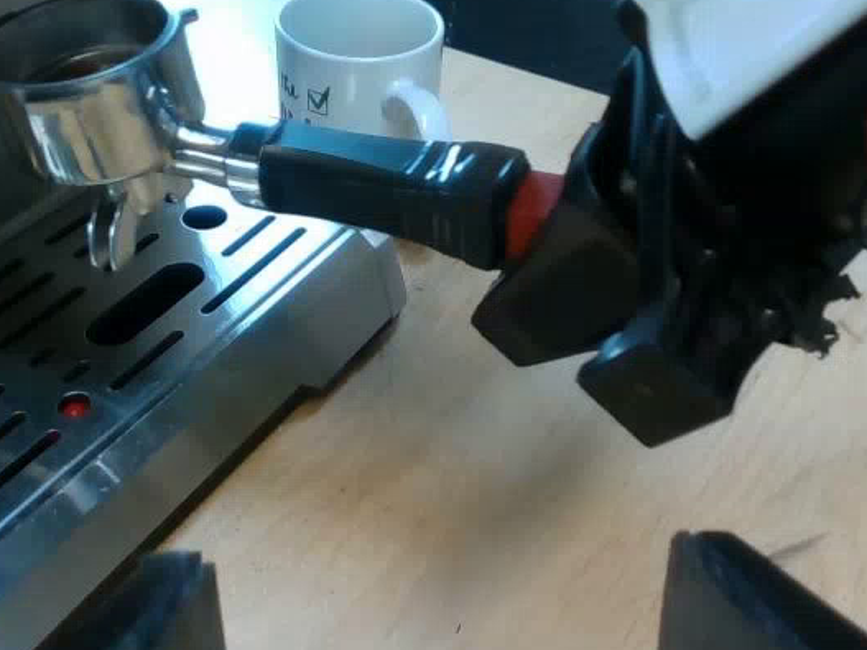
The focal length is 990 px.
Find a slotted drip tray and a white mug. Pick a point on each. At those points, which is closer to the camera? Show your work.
Slotted drip tray: pixel (32, 357), depth ≈ 35.5 cm
White mug: pixel (351, 86), depth ≈ 46.0 cm
Comparison: 35.5 < 46.0
Closer: slotted drip tray
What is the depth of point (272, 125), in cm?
27.6
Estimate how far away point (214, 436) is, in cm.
35.7
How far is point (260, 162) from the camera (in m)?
0.270
